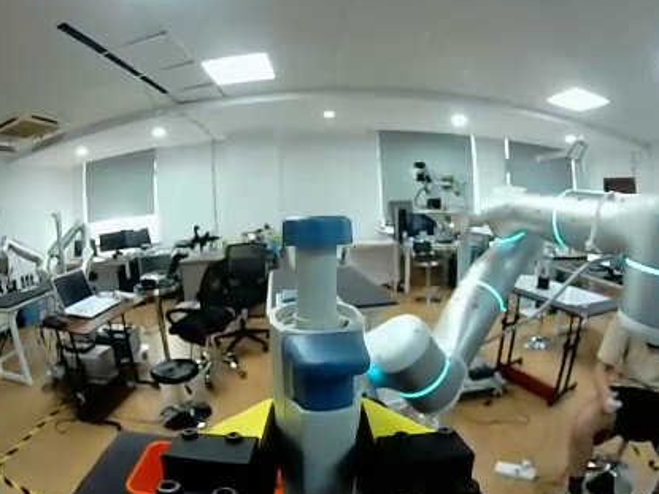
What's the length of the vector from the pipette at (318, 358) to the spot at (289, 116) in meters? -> roughly 4.57 m
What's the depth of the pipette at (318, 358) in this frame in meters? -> roughly 0.07 m
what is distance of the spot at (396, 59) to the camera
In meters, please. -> roughly 2.71 m
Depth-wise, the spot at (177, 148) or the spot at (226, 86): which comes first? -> the spot at (226, 86)
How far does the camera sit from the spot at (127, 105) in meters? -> roughly 3.05 m
